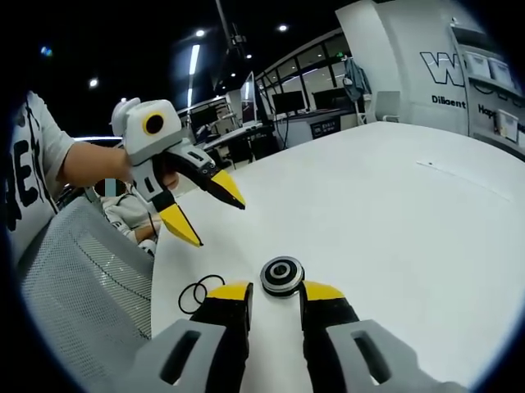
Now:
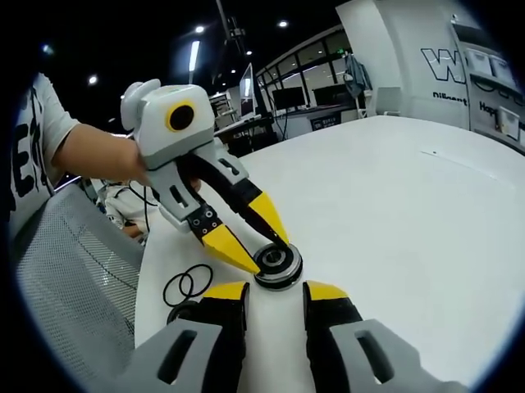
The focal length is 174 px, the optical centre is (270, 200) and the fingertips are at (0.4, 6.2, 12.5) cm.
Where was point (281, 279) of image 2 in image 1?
[286, 289]
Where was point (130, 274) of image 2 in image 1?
[143, 285]
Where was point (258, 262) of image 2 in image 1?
[266, 274]
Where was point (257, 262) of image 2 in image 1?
[266, 274]
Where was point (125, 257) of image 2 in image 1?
[137, 267]
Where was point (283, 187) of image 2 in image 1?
[283, 194]
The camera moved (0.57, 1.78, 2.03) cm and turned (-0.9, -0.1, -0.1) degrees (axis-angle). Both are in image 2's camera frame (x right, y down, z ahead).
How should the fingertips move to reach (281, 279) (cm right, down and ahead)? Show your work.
In image 1: (286, 289)
Lens distortion: small
Corrected for the turn = (286, 289) rotated by (0.9, 0.1, 0.1) degrees = (286, 286)
Shift in y = 286 - 279 = 7 px, too small to triangulate
Depth ~ 12.0 cm
Right of the camera ~ 0.8 cm
Down from the camera ~ 5.9 cm
Offset = (right, down, depth) - fingertips = (0.8, 5.9, 12.0) - (0.4, 6.2, 12.5) = (0.4, -0.3, -0.5) cm
If I closed now, would that point be between the fingertips? yes
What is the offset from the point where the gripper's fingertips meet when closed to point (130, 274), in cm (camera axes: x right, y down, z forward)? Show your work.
In image 1: (143, 285)
Lens distortion: too large to triangulate
Depth ~ 18.2 cm
Right of the camera ~ -21.1 cm
Down from the camera ~ 11.2 cm
Offset = (right, down, depth) - fingertips = (-21.1, 11.2, 18.2) - (0.4, 6.2, 12.5) = (-21.5, 5.0, 5.7) cm
If I closed now, would that point be between the fingertips? no
